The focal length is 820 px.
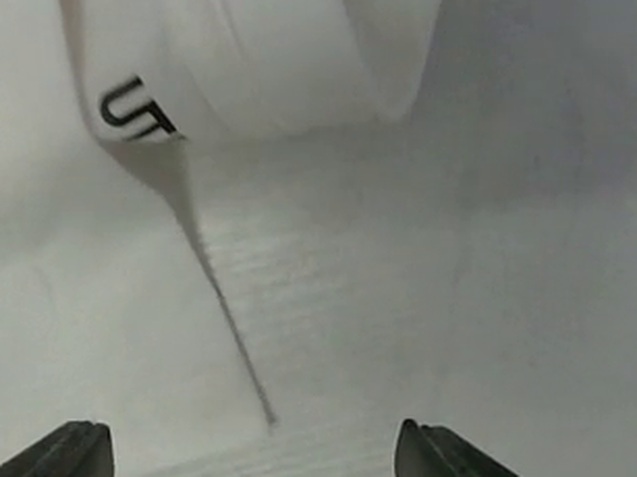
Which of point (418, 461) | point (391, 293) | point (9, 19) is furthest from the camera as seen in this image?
point (391, 293)

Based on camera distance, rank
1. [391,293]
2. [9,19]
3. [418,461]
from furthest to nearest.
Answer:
[391,293] > [9,19] > [418,461]

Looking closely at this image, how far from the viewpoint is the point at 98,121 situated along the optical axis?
0.187 meters

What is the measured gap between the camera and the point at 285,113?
0.187 metres

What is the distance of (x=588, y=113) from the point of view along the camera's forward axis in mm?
190

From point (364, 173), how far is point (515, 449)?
0.294ft

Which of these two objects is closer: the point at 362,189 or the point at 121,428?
the point at 362,189

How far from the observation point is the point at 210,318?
20.6 centimetres

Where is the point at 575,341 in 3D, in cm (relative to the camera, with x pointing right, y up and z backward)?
(6.5, -2.6, -21.2)

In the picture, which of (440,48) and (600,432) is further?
(600,432)

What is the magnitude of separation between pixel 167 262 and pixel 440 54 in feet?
0.261

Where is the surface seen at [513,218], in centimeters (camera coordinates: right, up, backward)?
(4.6, 0.4, -19.9)

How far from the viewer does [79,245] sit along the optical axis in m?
0.198

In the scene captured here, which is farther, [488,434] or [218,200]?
[488,434]

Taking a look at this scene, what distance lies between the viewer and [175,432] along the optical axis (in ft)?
0.718

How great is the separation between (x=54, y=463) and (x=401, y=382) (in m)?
0.120

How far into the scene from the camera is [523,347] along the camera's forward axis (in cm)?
21.2

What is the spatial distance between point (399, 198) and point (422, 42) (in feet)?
0.116

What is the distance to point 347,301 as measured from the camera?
0.676ft

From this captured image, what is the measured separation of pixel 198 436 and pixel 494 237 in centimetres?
9.5

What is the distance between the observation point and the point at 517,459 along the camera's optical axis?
0.738 ft

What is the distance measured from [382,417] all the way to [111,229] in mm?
87

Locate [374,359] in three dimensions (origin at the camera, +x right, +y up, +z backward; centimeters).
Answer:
(1.4, -3.2, -21.2)
